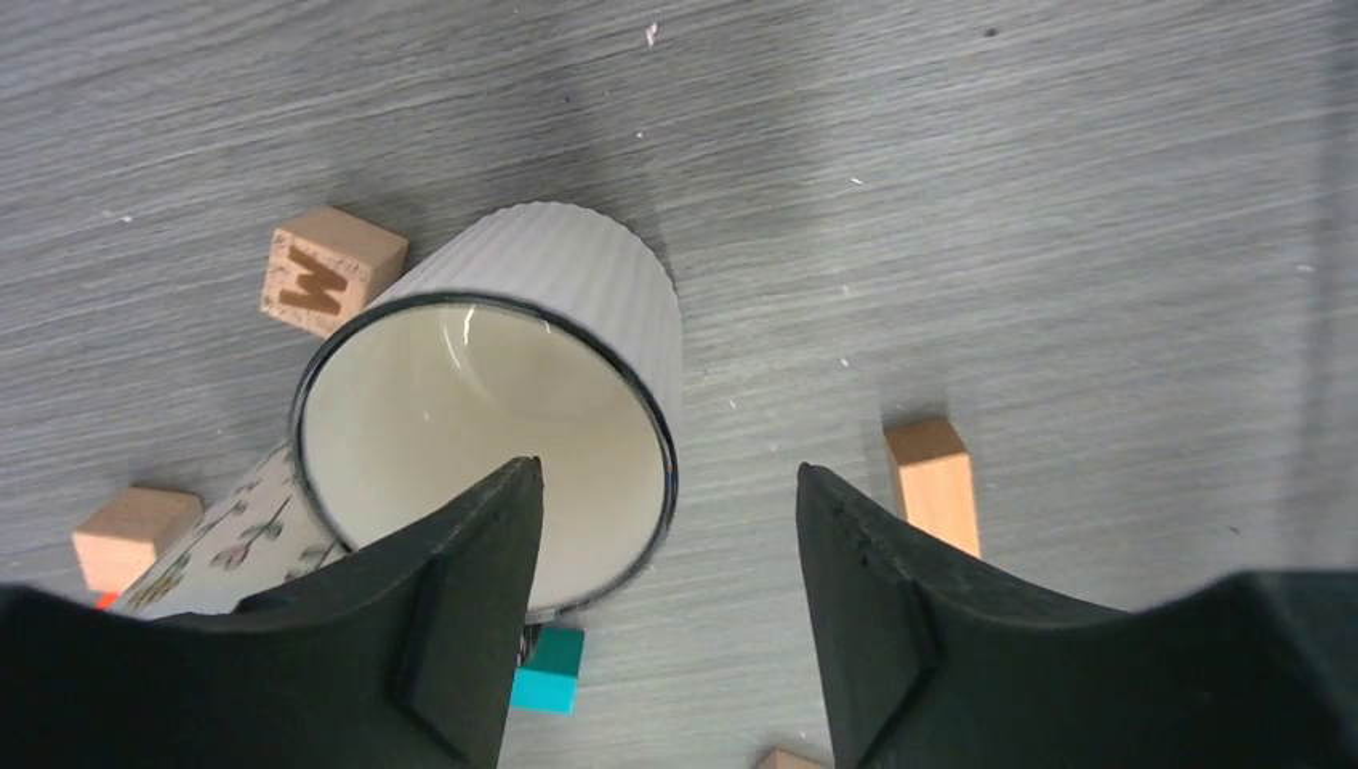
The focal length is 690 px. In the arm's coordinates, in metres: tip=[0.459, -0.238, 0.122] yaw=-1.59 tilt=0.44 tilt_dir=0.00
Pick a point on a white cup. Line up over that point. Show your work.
White cup: at (506, 359)
Going straight down, the gripper lands at: (667, 460)
Gap right in the image ~ -0.059 m
Gap up in the image ~ -0.014 m (as if seen from straight overhead; perspective puts the point's pixel above the landing spot)
Image right, in the arm's axes = (cos(yaw), sin(yaw)) = (cos(-1.59), sin(-1.59)) = (-0.019, -1.000)
Image up, in the arm's axes = (-sin(yaw), cos(yaw)) = (1.000, -0.019)
Move = gap right * image right + gap up * image up = -0.059 * (-0.019, -1.000) + (-0.014) * (1.000, -0.019) = (-0.013, 0.059) m
Goal = tip + move = (0.459, -0.238) + (-0.013, 0.059) = (0.446, -0.179) m
Length of the move = sqrt((-0.013)**2 + 0.059**2) = 0.060 m
Lined up before moving (within 0.02 m)? 0.060 >= 0.02, so no
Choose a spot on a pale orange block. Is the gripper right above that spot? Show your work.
Pale orange block: at (337, 257)
Going straight down, the gripper lands at: (667, 460)
Gap right in the image ~ -0.099 m
Gap up in the image ~ 0.029 m
Image right, in the arm's axes = (cos(yaw), sin(yaw)) = (cos(-1.59), sin(-1.59)) = (-0.019, -1.000)
Image up, in the arm's axes = (-sin(yaw), cos(yaw)) = (1.000, -0.019)
Move = gap right * image right + gap up * image up = -0.099 * (-0.019, -1.000) + 0.029 * (1.000, -0.019) = (0.031, 0.098) m
Goal = tip + move = (0.459, -0.238) + (0.031, 0.098) = (0.490, -0.140) m
Length of the move = sqrt(0.031**2 + 0.098**2) = 0.103 m
Lined up (within 0.02 m)? 0.103 >= 0.02, so no
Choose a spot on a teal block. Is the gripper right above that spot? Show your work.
Teal block: at (550, 676)
Going straight down, the gripper lands at: (667, 460)
Gap right in the image ~ -0.052 m
Gap up in the image ~ -0.153 m
Image right, in the arm's axes = (cos(yaw), sin(yaw)) = (cos(-1.59), sin(-1.59)) = (-0.019, -1.000)
Image up, in the arm's axes = (-sin(yaw), cos(yaw)) = (1.000, -0.019)
Move = gap right * image right + gap up * image up = -0.052 * (-0.019, -1.000) + (-0.153) * (1.000, -0.019) = (-0.152, 0.055) m
Goal = tip + move = (0.459, -0.238) + (-0.152, 0.055) = (0.307, -0.183) m
Length of the move = sqrt((-0.152)**2 + 0.055**2) = 0.162 m
Lined up (within 0.02 m)? 0.162 >= 0.02, so no
